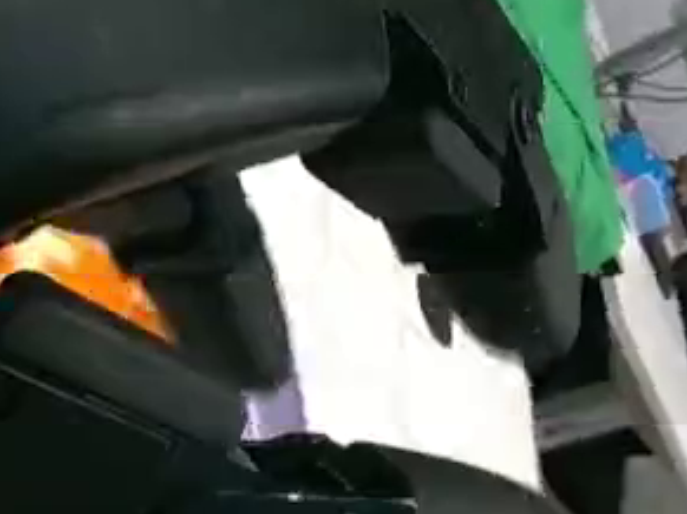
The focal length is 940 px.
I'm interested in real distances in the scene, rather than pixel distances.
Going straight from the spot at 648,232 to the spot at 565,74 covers 406 mm.
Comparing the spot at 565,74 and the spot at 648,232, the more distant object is the spot at 648,232.
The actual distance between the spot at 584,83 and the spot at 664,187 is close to 290 mm.
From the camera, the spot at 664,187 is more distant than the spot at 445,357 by 647 mm.
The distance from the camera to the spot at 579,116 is 1031 mm.
